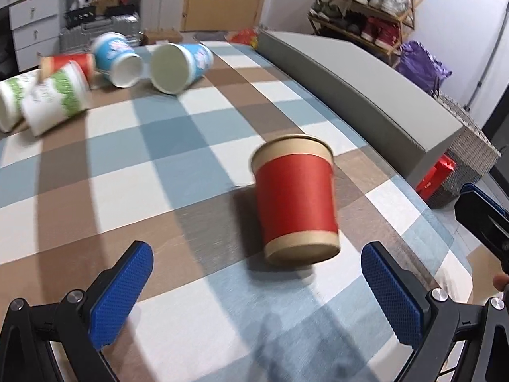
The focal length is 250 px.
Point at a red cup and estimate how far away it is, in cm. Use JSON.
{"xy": [296, 204], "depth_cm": 15.3}
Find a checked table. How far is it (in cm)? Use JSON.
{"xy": [161, 157], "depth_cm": 22.3}
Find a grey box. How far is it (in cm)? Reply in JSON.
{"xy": [356, 93], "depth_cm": 32.9}
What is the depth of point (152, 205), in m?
0.186
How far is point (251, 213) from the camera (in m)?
0.203
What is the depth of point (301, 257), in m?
0.156
